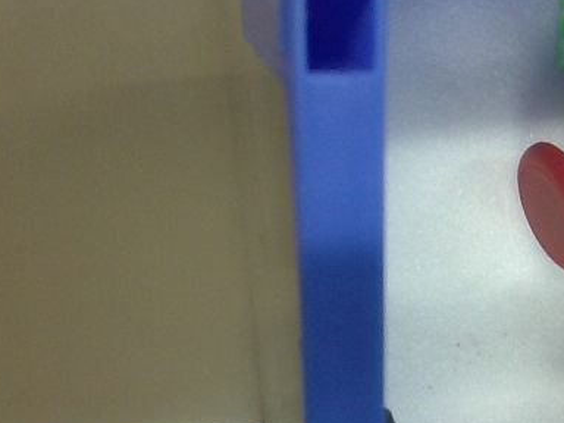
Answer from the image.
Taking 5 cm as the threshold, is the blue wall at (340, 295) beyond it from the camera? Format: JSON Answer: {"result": true}
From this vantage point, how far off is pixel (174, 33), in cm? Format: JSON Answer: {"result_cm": 29.2}
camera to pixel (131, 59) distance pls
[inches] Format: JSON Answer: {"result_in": 11.6}
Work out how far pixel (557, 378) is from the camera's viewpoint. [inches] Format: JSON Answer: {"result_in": 13.3}
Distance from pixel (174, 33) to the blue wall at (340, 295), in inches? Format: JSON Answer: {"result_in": 8.7}
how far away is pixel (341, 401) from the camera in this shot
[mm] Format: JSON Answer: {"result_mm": 101}
